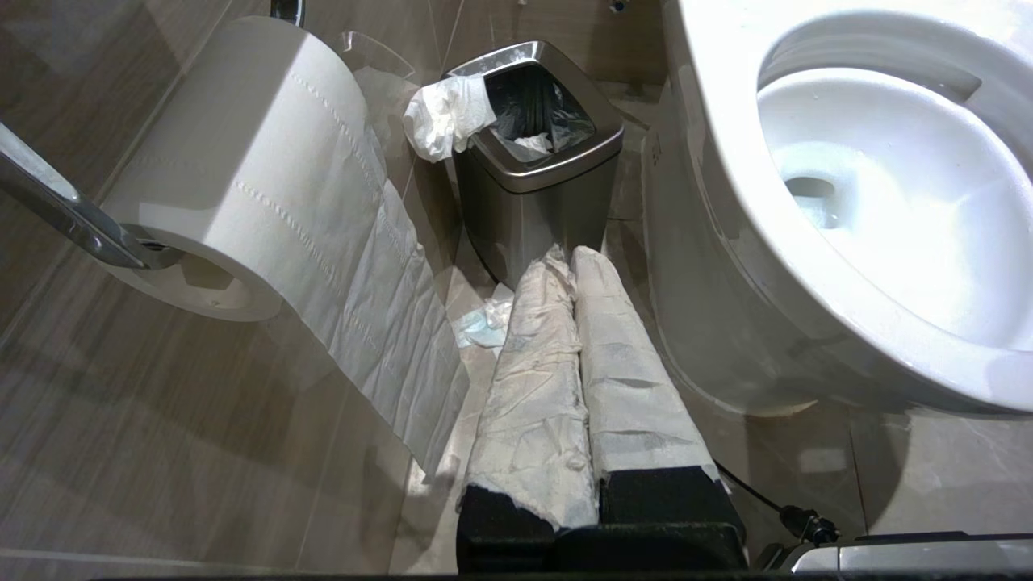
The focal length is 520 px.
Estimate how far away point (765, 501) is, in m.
0.646
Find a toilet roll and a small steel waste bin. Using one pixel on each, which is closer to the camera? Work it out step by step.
Toilet roll: at (253, 184), depth ≈ 17.7 cm
Small steel waste bin: at (536, 200), depth ≈ 64.4 cm
Compare the depths: 17.7 < 64.4
Closer to the camera: toilet roll
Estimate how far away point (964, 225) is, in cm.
53.8
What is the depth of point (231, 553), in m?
0.339
